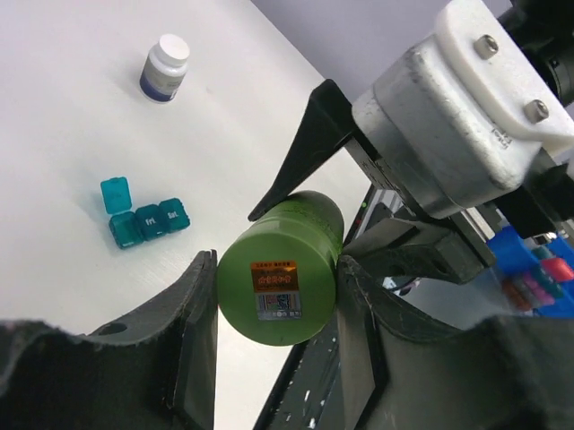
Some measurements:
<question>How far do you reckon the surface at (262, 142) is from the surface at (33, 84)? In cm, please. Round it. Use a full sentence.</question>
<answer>The segment joining the surface at (262, 142) and the surface at (33, 84) has a length of 31 centimetres.</answer>
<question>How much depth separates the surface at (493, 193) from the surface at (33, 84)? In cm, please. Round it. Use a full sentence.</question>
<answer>The surface at (33, 84) is farther from the camera than the surface at (493, 193) by 33 centimetres.</answer>
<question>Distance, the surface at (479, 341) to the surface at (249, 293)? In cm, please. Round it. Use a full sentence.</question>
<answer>The distance separating the surface at (479, 341) and the surface at (249, 293) is roughly 11 centimetres.</answer>
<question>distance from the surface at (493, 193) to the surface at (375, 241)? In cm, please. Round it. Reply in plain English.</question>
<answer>Straight-line distance, the surface at (493, 193) to the surface at (375, 241): 11 centimetres.</answer>
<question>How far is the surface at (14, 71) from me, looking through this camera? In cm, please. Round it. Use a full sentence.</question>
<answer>By my estimate, the surface at (14, 71) is 41 centimetres from the camera.</answer>
